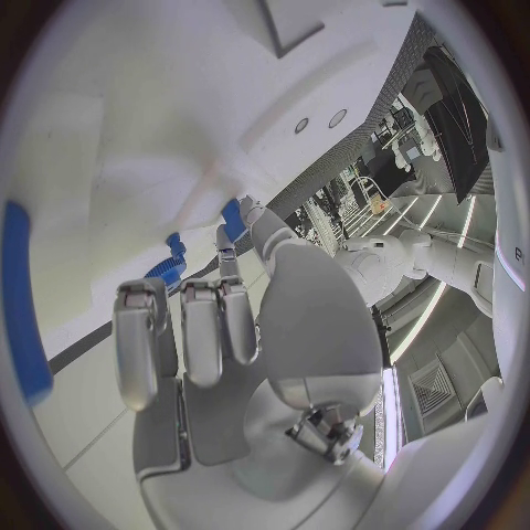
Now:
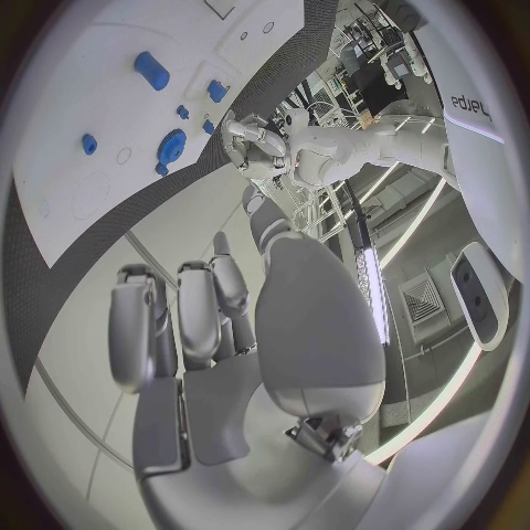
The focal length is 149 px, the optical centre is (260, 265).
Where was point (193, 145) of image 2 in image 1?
[200, 259]
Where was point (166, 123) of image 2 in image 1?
[148, 258]
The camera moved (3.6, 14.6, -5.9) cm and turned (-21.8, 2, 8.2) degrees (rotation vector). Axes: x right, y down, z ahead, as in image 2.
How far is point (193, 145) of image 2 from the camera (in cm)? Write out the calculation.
Match in image 1: (200, 259)
Lens distortion: too large to triangulate
Estimated depth ≈ 29.6 cm
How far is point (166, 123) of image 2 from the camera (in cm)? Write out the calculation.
Match in image 1: (148, 258)
Lens distortion: too large to triangulate
Estimated depth ≈ 16.5 cm
